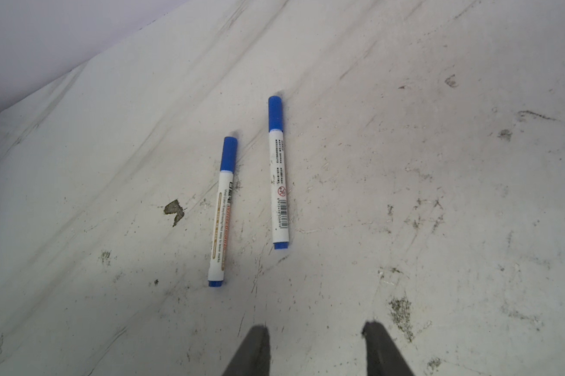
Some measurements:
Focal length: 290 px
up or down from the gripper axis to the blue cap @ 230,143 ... down
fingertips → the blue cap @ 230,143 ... 9 in
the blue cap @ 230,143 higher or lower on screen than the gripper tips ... higher
